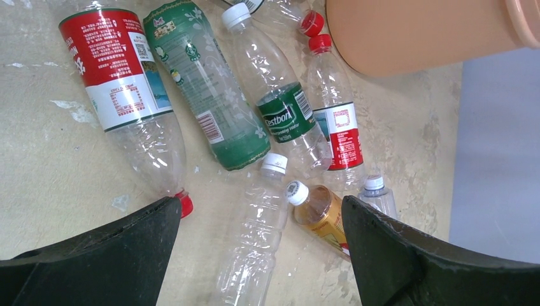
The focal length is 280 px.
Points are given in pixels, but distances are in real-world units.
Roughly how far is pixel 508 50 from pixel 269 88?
11.61 inches

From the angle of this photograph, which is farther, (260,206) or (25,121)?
(260,206)

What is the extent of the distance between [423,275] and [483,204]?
31.25 inches

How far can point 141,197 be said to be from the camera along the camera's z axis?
11.35 inches

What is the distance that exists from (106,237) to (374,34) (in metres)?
0.41

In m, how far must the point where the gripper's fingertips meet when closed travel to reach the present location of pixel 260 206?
0.21

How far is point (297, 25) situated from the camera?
1.333ft

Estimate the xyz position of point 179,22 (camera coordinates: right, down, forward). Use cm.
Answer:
(-8.6, -12.2, 24.9)

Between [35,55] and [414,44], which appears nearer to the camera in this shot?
[35,55]

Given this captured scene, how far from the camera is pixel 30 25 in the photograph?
0.24m

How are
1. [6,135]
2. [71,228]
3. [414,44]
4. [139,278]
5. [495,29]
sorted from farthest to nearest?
[414,44] → [495,29] → [71,228] → [6,135] → [139,278]

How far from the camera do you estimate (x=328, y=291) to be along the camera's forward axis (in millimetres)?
450

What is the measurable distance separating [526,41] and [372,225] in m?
0.35

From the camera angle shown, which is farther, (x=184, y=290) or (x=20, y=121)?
(x=184, y=290)

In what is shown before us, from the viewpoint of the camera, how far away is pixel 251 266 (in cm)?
34.7

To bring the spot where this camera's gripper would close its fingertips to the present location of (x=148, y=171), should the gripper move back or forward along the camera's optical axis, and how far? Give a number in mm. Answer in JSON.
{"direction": "forward", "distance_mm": 101}

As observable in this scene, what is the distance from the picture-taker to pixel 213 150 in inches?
11.79

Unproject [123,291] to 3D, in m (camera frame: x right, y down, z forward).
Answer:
(-0.051, 0.045, 0.091)

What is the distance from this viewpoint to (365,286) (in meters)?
0.11

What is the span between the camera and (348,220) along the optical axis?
0.447 ft

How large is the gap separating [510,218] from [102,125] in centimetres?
83.3

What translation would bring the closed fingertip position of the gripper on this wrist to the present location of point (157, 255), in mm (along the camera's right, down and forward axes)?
(-43, 19, -30)

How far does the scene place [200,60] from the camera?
262mm

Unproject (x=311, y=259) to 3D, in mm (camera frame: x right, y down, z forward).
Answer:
(58, 161, 428)

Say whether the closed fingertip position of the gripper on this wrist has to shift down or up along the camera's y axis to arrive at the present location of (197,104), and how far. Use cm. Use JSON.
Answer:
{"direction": "up", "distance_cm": 7.6}

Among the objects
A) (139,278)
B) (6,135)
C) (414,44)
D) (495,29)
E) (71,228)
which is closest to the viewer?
(139,278)
